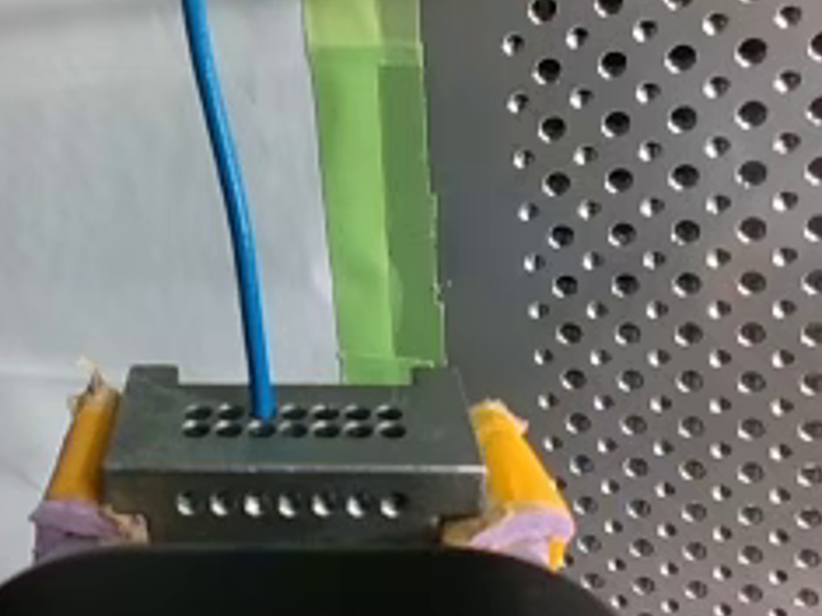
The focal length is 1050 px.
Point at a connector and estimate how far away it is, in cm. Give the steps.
Position in the image: (288, 463)
Edge pixels: (110, 452), (481, 461)
Size in the image = sqrt((481 - 110)^2 + (461 - 452)^2) = 371 px
Real size: about 4.3 cm
Distance from the camera = focal length * real size / size in the image = 1050 * 4.3 / 371 = 12.2 cm
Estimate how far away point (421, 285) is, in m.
0.397
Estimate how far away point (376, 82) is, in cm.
36.4
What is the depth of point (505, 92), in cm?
35.1
